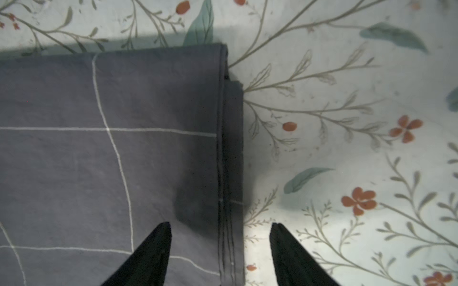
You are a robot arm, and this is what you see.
### How much more must the gripper move forward for its fingers to be level with the grey cloth seen at (121, 128)? No need to be exact.
21 mm

### Tell me how to nudge the arm so it's aiming right at the grey cloth seen at (121, 128). No need to be exact.
left: 59 mm; up: 53 mm

